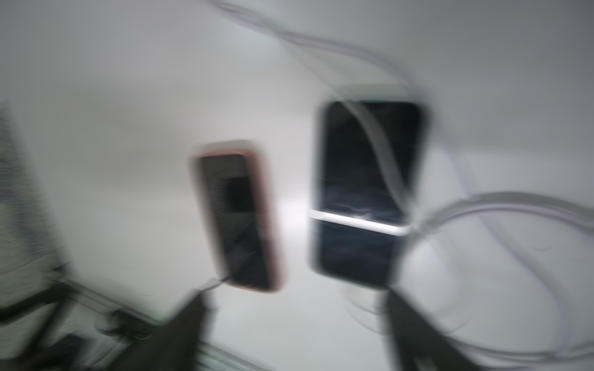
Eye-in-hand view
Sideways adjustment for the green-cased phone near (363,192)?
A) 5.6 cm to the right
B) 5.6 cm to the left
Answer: A
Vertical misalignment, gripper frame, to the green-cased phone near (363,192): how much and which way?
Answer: 0.5 cm up
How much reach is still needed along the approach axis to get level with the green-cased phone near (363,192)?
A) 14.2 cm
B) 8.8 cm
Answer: B
